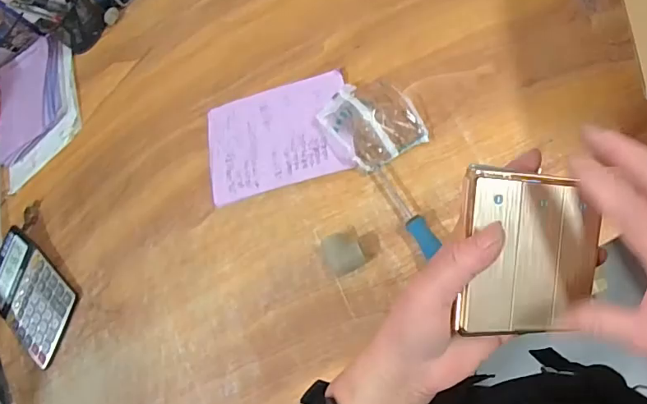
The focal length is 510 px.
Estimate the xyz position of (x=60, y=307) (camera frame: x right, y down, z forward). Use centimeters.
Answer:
(-40.0, 13.1, 66.2)

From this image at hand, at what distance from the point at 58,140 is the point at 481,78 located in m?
0.648

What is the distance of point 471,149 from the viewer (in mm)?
555

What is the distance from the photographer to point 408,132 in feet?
1.868

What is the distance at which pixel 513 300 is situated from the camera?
25.0 cm

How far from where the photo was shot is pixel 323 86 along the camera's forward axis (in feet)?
2.038

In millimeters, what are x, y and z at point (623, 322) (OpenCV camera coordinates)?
(146, 60, 213)

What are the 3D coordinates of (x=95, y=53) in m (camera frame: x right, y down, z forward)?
(-0.404, -0.248, 0.771)

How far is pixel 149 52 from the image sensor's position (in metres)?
0.733

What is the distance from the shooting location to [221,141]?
64.8 cm

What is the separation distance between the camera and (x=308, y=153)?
611 millimetres

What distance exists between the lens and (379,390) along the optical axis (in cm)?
28.0

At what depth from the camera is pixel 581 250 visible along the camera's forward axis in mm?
251
